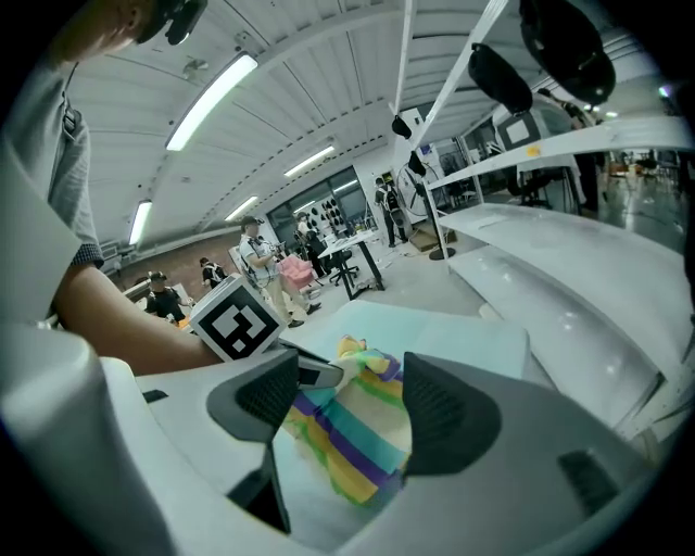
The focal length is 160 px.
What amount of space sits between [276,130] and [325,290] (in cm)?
296.5

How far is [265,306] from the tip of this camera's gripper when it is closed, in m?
0.084

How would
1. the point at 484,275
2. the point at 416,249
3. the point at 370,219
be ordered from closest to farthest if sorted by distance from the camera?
the point at 484,275 → the point at 416,249 → the point at 370,219

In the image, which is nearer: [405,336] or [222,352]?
[222,352]

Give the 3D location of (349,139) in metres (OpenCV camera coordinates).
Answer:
(0.002, -3.325, 3.405)

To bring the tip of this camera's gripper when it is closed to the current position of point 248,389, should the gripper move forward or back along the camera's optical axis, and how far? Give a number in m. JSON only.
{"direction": "back", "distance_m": 0.057}

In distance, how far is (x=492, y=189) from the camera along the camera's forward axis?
3.640m

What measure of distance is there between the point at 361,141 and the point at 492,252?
4278 mm

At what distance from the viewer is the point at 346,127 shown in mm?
2799

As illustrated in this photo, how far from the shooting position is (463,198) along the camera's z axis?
4.005 metres

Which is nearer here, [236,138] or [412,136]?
[412,136]

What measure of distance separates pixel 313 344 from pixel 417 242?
120.63 inches

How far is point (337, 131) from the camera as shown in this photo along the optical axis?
9.267 ft

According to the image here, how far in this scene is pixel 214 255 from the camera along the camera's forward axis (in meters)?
4.202

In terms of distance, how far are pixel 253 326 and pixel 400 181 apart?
490.2cm

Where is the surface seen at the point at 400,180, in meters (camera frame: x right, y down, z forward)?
(1.396, -2.541, 4.036)

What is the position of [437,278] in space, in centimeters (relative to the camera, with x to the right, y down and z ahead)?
(104.8, 5.8, 181.8)

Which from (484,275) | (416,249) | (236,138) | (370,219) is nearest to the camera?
(484,275)

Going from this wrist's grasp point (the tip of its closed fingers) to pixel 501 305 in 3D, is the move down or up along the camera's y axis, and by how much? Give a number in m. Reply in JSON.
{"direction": "down", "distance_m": 0.157}

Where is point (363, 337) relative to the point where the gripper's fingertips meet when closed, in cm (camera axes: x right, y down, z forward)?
(5.1, 14.2, 37.7)

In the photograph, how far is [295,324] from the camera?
7.350ft

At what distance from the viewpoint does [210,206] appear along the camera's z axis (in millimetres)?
3198

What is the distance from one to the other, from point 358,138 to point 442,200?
9.308 ft

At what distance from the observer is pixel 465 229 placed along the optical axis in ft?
3.360

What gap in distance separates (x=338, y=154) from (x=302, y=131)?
1.944m

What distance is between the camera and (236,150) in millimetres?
2005

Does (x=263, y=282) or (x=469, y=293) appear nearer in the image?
(x=469, y=293)
